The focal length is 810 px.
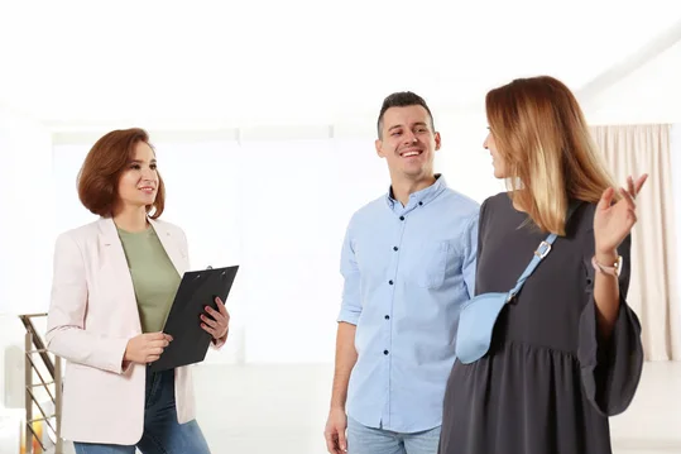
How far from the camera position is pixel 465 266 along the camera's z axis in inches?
74.6

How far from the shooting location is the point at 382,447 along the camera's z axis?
1882 millimetres

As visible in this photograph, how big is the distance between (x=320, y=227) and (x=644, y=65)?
3960 mm

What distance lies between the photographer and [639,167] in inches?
356

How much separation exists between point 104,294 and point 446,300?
32.1 inches

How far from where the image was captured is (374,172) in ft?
31.4

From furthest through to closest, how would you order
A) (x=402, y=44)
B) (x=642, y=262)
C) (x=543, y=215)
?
(x=642, y=262) → (x=402, y=44) → (x=543, y=215)

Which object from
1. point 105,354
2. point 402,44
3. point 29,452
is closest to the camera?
point 105,354

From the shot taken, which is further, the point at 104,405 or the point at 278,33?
the point at 278,33

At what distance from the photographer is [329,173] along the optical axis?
969 centimetres

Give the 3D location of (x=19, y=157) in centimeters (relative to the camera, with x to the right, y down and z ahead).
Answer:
(-326, -71, 818)

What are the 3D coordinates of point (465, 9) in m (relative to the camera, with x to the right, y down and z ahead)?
(0.85, -1.48, 5.52)

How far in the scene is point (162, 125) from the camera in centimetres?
973

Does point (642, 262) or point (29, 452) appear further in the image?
point (642, 262)

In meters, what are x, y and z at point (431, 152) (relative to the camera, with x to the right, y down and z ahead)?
(0.22, -0.18, 1.98)

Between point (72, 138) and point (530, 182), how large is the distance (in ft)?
30.2

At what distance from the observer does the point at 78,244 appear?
1938 millimetres

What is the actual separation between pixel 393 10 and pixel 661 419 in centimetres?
339

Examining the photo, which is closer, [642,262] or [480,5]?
[480,5]

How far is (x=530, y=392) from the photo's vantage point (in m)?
1.34

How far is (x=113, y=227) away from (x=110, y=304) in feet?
0.67

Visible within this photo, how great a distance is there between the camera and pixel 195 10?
5.35 m

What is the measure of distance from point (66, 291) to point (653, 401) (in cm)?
556
